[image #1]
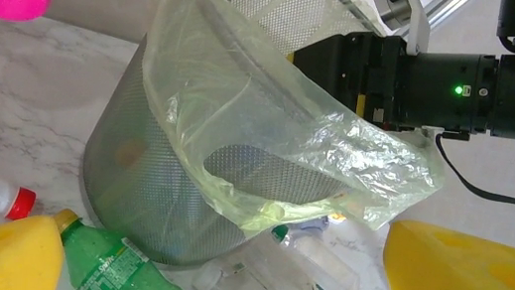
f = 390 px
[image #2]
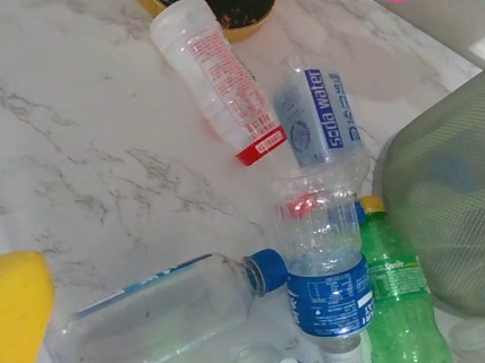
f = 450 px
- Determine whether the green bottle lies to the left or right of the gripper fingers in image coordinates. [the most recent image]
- right
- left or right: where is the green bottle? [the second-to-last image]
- left
